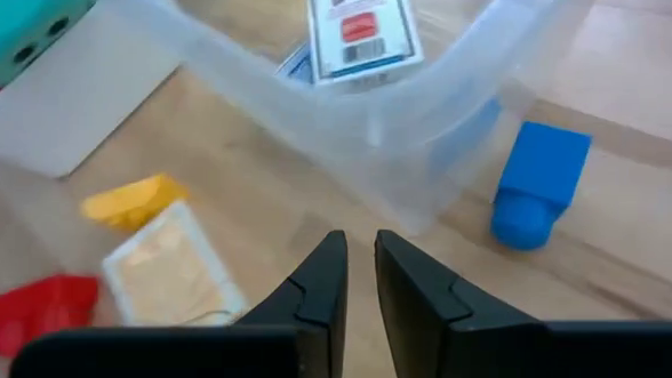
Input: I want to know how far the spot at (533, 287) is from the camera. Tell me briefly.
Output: Depth: 186 mm.
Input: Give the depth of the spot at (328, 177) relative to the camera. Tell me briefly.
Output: Close to 243 mm.
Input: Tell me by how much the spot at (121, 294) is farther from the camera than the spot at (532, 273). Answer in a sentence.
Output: Depth difference is 40 mm.
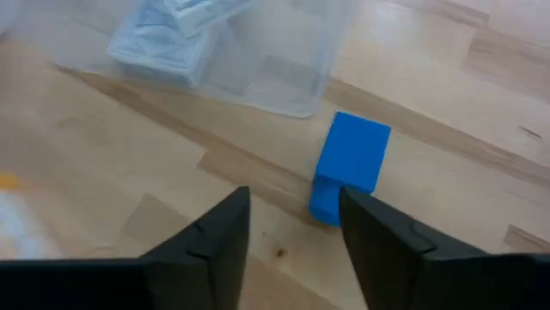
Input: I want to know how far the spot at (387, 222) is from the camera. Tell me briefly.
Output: Depth: 74 mm.
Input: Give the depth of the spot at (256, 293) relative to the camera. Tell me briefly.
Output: Close to 159 mm.
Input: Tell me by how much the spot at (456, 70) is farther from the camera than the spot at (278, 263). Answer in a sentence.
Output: Depth difference is 31 mm.
